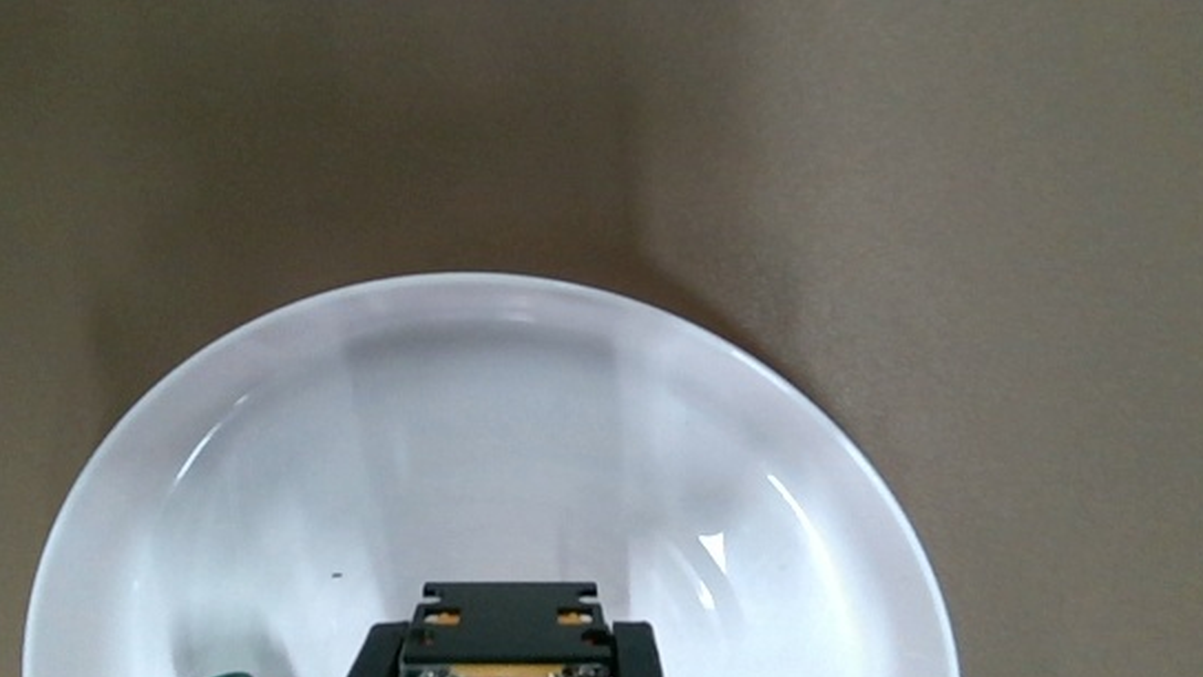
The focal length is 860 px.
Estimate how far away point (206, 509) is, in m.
0.173
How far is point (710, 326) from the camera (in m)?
0.170
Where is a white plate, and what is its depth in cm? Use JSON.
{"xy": [396, 434], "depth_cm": 16.9}
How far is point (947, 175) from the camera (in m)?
0.161
